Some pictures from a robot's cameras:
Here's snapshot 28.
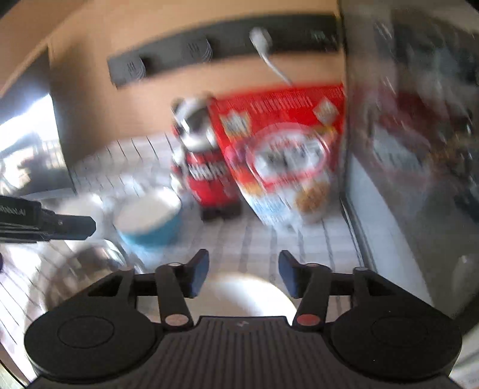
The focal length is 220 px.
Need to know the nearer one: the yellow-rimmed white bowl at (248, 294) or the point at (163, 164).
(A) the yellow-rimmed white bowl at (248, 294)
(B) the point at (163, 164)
A
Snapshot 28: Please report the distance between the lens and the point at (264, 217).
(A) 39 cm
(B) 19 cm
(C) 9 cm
A
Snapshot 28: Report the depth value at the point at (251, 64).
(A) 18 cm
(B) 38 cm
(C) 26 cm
B
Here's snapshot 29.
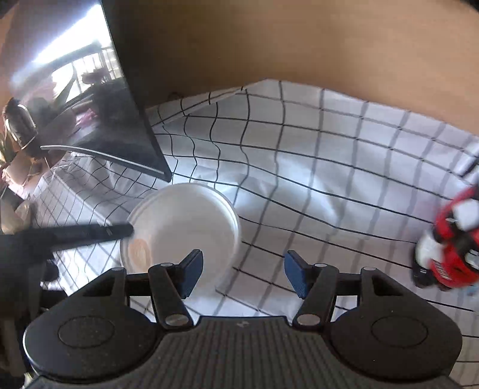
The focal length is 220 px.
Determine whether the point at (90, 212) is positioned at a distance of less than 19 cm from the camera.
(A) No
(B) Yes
A
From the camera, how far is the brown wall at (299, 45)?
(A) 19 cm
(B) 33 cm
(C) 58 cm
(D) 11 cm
A
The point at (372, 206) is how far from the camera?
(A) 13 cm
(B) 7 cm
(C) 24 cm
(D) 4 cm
C
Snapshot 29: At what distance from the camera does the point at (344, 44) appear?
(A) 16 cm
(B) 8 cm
A
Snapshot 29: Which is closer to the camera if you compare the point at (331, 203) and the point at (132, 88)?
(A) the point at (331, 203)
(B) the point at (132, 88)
B
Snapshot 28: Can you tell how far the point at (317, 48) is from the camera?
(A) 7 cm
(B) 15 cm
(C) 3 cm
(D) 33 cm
D
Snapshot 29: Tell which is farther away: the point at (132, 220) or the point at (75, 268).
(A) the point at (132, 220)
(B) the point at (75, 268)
B
